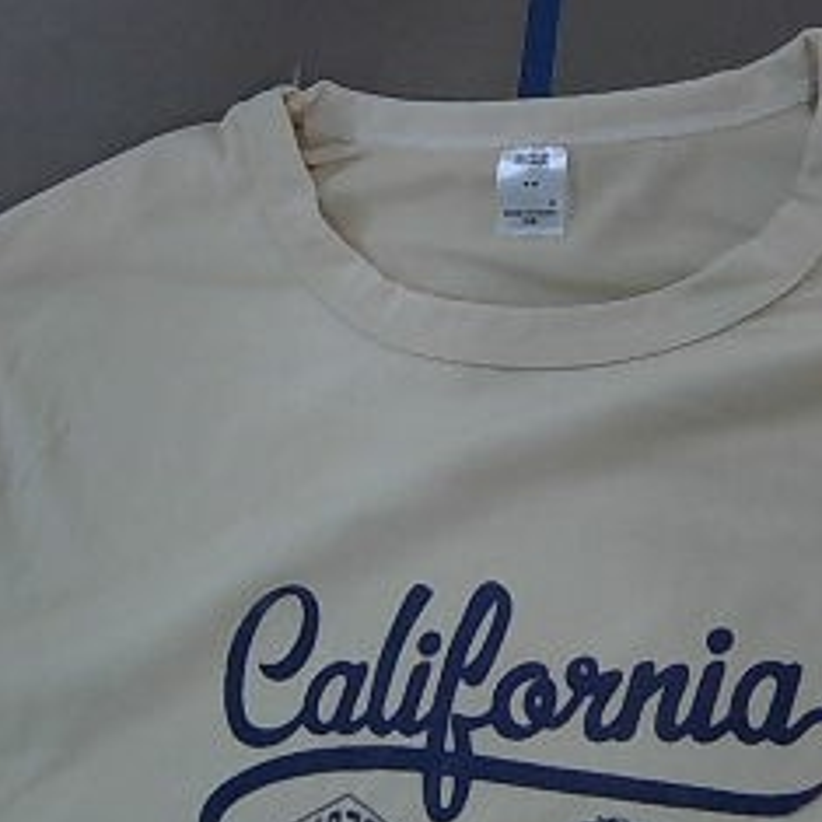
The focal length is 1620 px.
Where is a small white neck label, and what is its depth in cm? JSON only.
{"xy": [536, 169], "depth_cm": 46.8}
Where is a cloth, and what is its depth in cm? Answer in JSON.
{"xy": [372, 550], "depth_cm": 46.2}
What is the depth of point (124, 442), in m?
0.509
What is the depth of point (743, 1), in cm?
45.5
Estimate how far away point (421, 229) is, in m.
0.482
